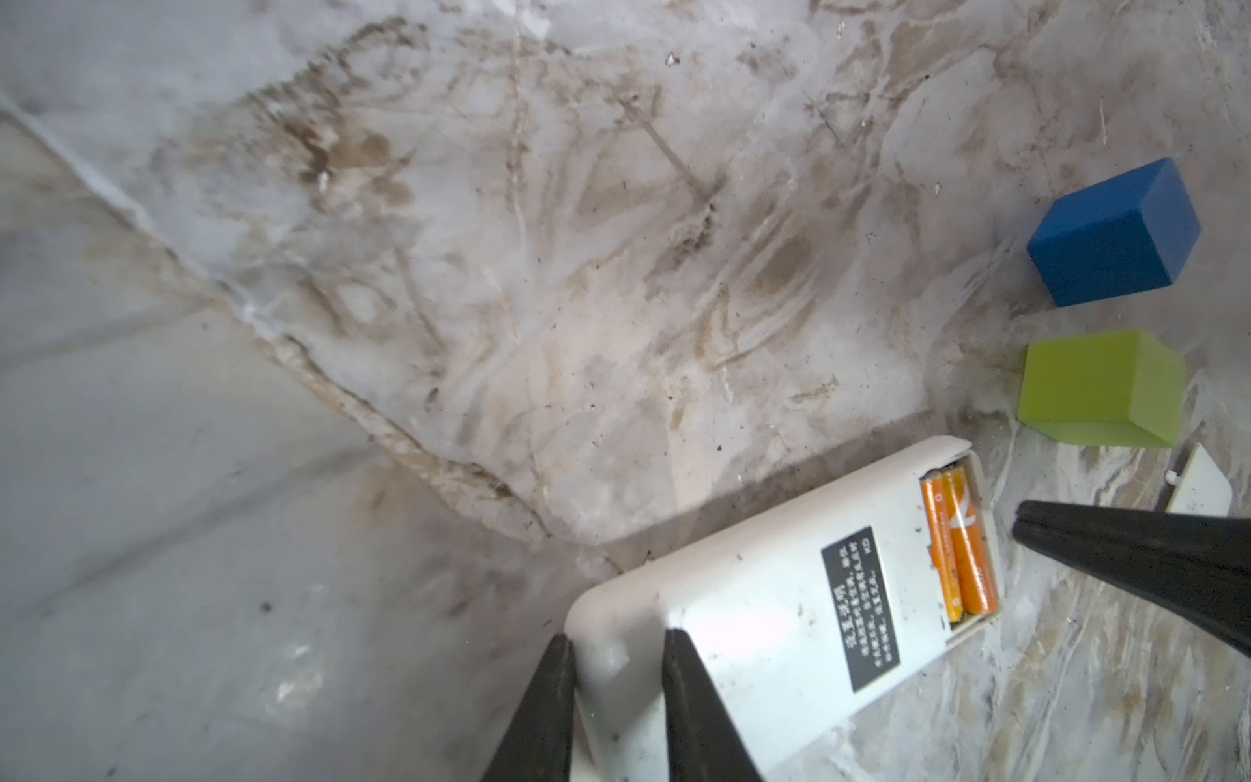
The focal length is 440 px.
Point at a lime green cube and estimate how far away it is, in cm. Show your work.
Pixel: (1102, 397)
Opposite edges: (1101, 446), (1104, 332)
Apparent span = sqrt((1104 - 1101)^2 + (446 - 332)^2) = 114 px
True span ≈ 3.7 cm
Distance = focal length * true span / apparent span = 440 * 3.7 / 114 = 14.3 cm
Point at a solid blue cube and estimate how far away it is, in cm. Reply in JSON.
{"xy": [1117, 233], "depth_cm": 14.8}
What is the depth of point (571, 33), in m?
0.11
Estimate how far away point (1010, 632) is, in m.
0.16
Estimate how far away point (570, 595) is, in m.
0.11
